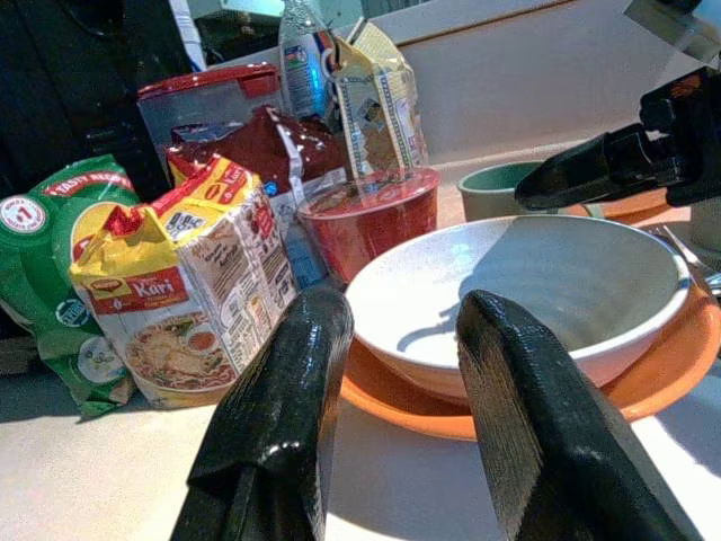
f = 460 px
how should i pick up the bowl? grip the rim gently and keep it level
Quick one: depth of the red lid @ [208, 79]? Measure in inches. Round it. Approx. 18 in
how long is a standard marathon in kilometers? about 42.2 km
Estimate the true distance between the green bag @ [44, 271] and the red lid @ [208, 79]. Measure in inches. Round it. Approx. 10 in
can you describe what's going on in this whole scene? a pale bowl sits on an orange plate on a light surface, with black gripper fingers reaching in front of it. packaged foods, including a yellow maggi kari packet and a green bag, are grouped to the left, with a clear bottle and a red tub behind. a green cup and another dark robotic gripper are over on the right.
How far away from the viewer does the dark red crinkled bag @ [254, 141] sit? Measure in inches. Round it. Approx. 17 in
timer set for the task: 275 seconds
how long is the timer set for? 275 seconds
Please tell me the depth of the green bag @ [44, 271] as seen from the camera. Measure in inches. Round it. Approx. 12 in
